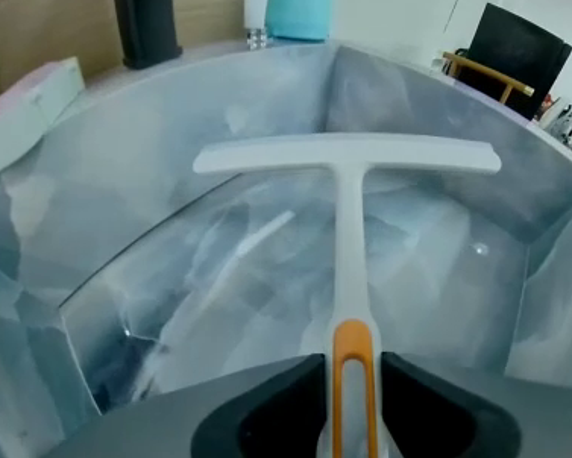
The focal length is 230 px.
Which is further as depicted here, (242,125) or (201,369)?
(242,125)

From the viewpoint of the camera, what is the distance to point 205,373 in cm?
14.7

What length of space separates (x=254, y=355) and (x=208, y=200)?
164mm

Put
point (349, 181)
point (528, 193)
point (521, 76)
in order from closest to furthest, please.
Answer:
point (349, 181) < point (528, 193) < point (521, 76)

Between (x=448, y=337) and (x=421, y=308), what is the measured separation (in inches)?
1.30

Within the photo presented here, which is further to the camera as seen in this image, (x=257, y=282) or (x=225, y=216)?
(x=225, y=216)

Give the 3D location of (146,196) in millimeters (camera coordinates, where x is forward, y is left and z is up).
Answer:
(203, 127, 30)

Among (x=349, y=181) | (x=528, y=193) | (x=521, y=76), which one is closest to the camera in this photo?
(x=349, y=181)

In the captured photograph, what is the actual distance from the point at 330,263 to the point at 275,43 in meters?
0.246

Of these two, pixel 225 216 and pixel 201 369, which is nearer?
pixel 201 369

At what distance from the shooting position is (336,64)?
261mm

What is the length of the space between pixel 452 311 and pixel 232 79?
0.285 m

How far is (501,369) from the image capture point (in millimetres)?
112

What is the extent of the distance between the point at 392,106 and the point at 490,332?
0.268 metres

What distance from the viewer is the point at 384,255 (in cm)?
19.3

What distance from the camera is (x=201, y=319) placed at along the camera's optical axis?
0.173m

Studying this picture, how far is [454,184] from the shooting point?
0.223m

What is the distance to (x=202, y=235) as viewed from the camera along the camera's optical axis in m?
0.226

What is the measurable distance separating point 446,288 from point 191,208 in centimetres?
26.3

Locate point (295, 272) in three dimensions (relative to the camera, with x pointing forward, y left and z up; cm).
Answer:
(19.3, -0.7, -3.6)

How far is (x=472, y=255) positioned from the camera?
18.1 centimetres

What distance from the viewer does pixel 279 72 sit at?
0.730ft

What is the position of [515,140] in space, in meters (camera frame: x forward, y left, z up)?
(0.147, -0.217, 0.095)
